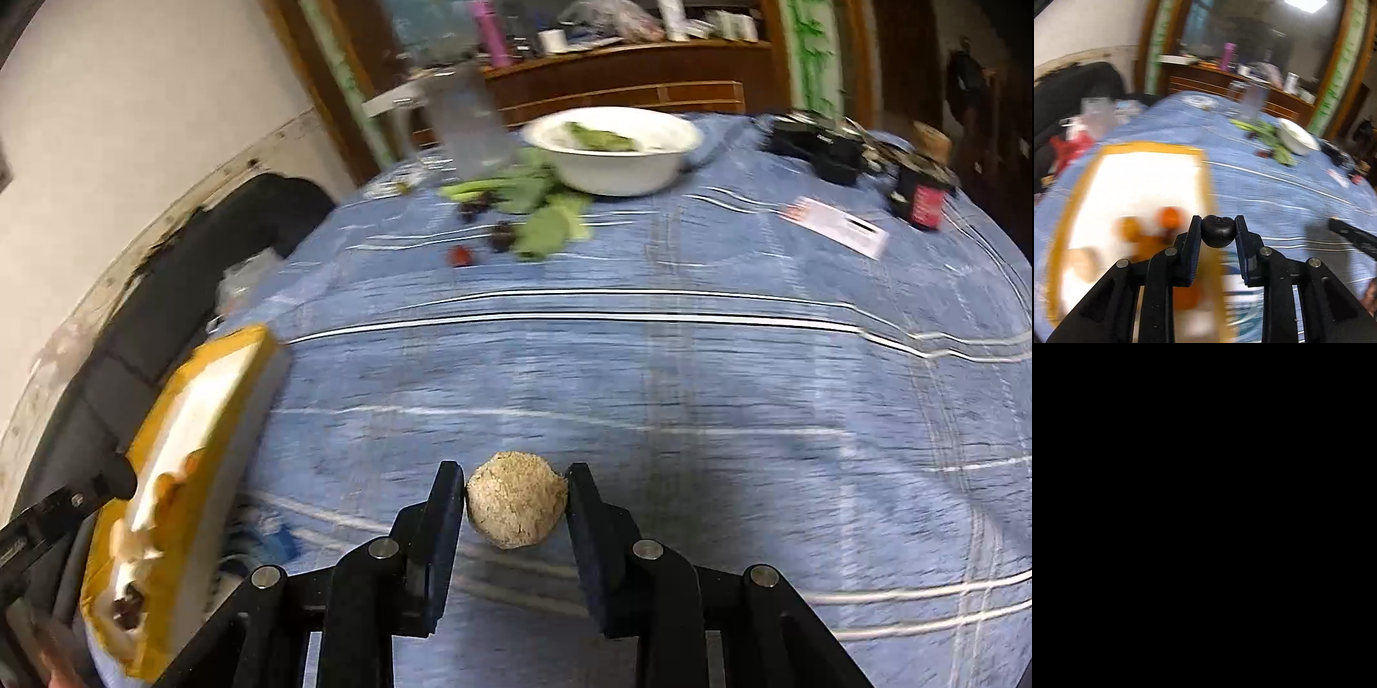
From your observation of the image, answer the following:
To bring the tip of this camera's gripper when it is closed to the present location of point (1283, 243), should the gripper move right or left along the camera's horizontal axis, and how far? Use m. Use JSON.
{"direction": "right", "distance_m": 0.109}

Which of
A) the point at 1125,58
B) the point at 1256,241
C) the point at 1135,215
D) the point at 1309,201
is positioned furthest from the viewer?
the point at 1125,58

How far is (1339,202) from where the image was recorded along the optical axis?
30.0cm

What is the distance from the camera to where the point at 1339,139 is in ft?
10.528

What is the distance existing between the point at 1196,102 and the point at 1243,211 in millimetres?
453

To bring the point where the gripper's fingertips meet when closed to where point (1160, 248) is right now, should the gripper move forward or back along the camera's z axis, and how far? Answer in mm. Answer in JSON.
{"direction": "forward", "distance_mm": 32}

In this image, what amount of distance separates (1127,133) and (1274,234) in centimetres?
34.8

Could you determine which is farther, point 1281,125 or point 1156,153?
point 1281,125

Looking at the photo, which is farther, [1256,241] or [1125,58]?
[1125,58]

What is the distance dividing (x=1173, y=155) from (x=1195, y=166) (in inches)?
1.80

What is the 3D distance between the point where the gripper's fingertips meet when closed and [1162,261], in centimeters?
7.0

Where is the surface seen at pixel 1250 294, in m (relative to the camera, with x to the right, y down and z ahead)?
(0.053, 0.150, 0.151)

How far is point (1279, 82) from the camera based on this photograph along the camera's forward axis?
3.036 ft

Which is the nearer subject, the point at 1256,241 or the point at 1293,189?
the point at 1256,241

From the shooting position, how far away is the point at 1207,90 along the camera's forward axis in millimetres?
1081

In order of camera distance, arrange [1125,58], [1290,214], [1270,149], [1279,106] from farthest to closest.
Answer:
[1125,58] → [1279,106] → [1270,149] → [1290,214]

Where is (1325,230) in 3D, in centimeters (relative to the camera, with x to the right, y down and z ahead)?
(23.7, 11.6, 24.1)

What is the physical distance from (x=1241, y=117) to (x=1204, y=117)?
0.117 m

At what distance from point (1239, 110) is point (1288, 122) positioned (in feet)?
0.564

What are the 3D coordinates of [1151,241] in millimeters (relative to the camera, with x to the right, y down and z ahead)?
(-62, 78, 164)

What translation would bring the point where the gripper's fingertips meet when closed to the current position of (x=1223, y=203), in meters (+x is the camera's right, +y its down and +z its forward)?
(0.018, 0.012, 0.126)

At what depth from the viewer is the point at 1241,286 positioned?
0.519 ft

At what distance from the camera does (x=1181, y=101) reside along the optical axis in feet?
1.780

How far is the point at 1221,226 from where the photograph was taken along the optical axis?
107 mm

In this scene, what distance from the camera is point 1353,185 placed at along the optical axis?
1.298 ft

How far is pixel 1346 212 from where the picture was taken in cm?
28.5

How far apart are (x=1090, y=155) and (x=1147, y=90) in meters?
1.388
